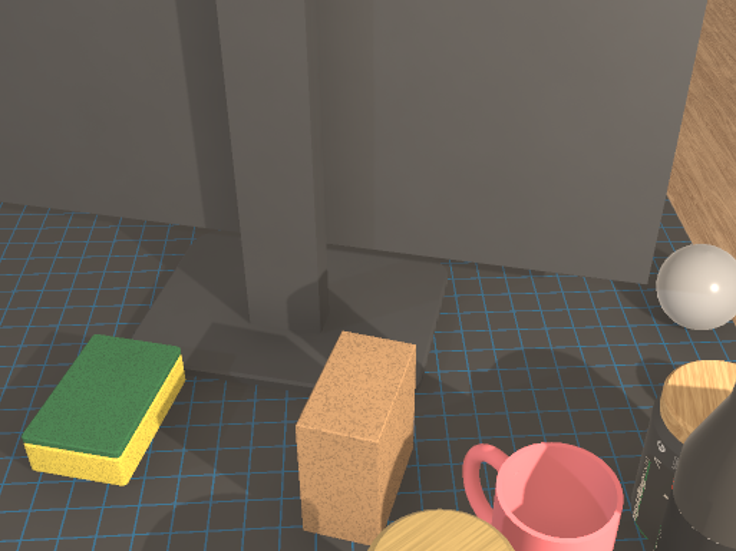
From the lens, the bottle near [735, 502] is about 0.421m away.
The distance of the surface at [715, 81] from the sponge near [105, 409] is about 2.483m.
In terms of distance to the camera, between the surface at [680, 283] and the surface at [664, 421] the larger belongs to the surface at [680, 283].
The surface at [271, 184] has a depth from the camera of 0.644m.
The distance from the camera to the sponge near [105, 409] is 0.627m.
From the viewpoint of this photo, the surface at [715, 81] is 2.708m away.
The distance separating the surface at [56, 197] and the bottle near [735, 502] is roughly 0.530m.
